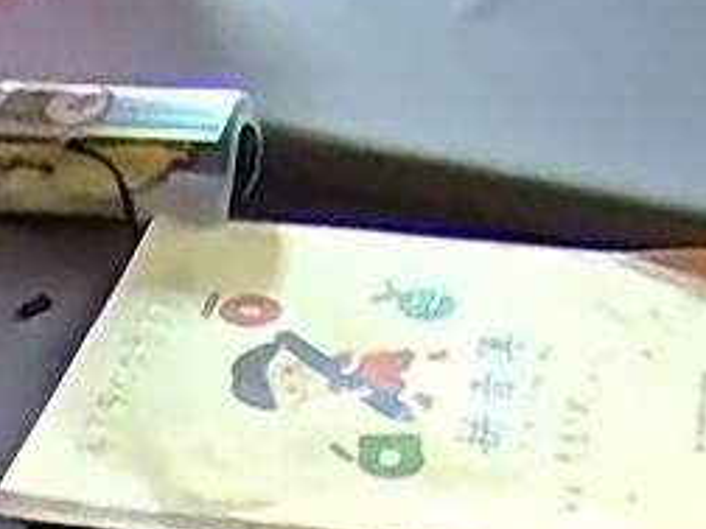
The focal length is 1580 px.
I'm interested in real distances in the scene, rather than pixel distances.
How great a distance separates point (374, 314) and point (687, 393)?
0.11 meters

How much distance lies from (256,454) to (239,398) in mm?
26

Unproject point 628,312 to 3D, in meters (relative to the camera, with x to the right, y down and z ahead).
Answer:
(0.090, 0.015, 0.508)

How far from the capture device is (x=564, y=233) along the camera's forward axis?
54.0cm

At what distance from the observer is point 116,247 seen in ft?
1.84

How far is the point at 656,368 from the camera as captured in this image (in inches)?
19.08

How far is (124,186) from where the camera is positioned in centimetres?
57.4

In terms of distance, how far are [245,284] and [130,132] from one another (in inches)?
3.04

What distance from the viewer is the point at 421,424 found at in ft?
1.55

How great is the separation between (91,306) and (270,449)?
4.05 inches

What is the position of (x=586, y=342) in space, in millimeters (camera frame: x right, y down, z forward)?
(74, 25, 497)

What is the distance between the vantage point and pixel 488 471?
456mm

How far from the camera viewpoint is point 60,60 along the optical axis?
0.67m

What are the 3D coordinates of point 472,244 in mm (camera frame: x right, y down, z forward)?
(40, -7, 534)

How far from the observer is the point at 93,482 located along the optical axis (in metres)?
0.46

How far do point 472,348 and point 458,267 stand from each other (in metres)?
0.04

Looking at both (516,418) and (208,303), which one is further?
(208,303)

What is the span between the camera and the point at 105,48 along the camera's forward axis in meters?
0.69

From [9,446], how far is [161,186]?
139 millimetres
